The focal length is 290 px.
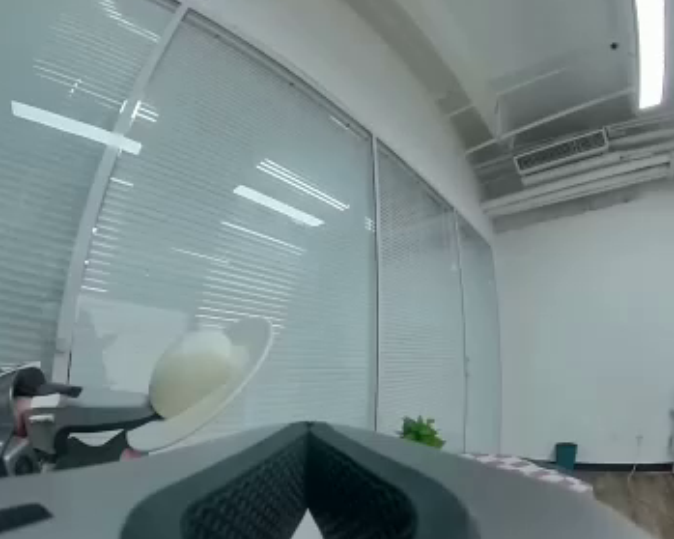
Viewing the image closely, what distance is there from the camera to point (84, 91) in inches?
22.26

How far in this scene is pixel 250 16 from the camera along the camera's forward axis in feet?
3.433

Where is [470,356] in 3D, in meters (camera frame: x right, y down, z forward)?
(1.031, 0.658, 2.095)

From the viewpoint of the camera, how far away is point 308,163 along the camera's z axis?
119.1 cm

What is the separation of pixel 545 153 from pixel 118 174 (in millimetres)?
3212

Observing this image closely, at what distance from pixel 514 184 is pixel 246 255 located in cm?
330.5

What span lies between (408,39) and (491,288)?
2.447 meters

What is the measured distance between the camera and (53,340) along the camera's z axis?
18.09 inches

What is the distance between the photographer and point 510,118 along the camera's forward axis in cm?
260.8

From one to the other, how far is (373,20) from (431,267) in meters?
1.999

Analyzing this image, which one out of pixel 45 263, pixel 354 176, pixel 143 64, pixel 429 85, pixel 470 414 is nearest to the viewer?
pixel 45 263

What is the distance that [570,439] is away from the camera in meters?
2.196

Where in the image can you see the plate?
(207, 371)

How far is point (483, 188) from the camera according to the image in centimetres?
329.6

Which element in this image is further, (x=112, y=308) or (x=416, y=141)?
(x=416, y=141)

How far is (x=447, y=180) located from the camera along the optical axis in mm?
2348

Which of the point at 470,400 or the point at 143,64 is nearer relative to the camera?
the point at 143,64

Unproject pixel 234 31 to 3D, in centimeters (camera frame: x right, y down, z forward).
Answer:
(-40.5, -99.2, 98.3)
